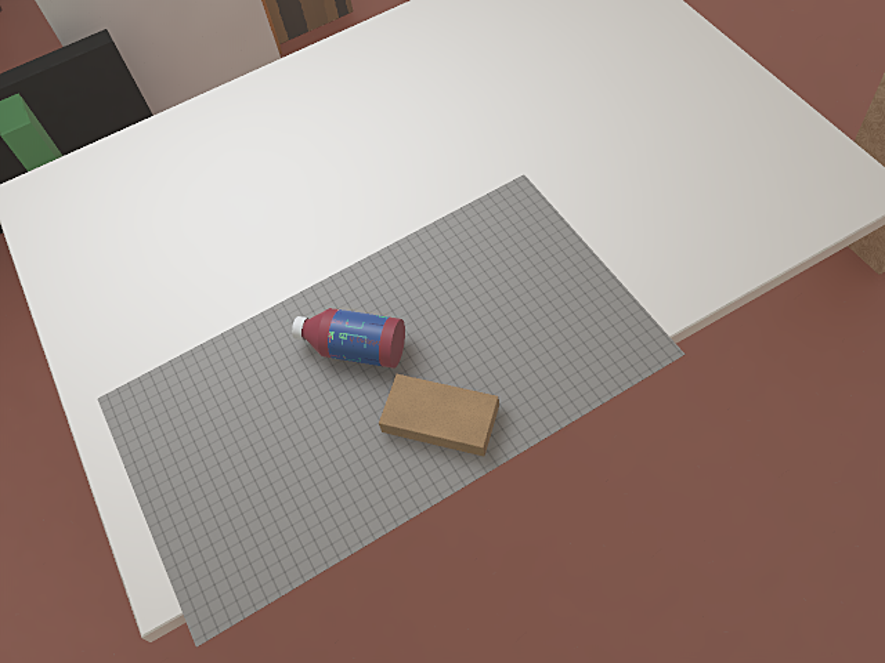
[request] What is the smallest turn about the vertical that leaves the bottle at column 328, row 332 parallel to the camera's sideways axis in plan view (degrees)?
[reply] 14
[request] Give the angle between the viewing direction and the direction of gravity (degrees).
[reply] 32
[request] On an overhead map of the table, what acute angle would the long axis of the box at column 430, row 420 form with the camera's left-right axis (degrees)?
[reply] 17
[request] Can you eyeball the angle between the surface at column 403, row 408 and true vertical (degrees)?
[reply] 90
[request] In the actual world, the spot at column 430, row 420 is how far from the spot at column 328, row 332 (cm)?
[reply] 17.3
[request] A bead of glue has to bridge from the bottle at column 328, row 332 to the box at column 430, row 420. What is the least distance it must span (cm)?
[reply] 1.2
